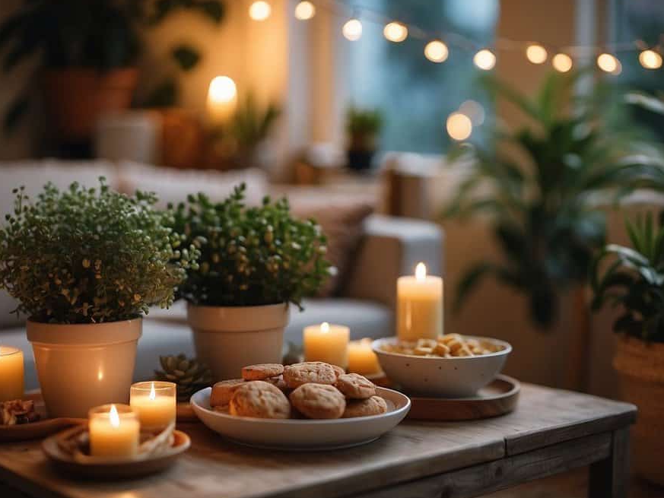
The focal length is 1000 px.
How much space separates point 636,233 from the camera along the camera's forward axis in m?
2.56

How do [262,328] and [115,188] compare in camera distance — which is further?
[115,188]

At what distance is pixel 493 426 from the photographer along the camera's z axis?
173cm

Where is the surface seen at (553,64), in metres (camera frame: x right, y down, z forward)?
(0.76, -0.63, 3.42)

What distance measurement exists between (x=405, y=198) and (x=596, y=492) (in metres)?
1.69

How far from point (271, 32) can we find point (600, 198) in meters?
1.60

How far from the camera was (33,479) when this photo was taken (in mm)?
1416

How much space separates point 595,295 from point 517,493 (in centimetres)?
57

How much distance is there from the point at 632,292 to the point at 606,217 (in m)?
0.58

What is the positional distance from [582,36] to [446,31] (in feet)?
2.28

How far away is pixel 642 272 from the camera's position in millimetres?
2448

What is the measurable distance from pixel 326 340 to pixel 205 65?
8.90ft

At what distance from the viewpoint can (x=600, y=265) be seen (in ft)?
9.87

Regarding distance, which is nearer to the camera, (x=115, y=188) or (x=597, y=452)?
(x=597, y=452)

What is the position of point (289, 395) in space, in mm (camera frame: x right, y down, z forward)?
(-68, 236, 1597)

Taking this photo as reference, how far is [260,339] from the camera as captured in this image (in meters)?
1.88

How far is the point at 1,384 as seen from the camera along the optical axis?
1732 millimetres

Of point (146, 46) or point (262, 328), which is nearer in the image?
point (262, 328)

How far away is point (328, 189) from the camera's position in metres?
3.91

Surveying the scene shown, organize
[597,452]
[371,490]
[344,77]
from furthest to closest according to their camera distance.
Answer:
[344,77]
[597,452]
[371,490]

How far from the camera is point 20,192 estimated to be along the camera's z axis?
8.87 ft

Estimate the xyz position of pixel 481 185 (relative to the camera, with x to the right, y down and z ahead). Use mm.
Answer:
(575, -242, 3814)

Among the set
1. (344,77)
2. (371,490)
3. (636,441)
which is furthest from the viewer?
(344,77)
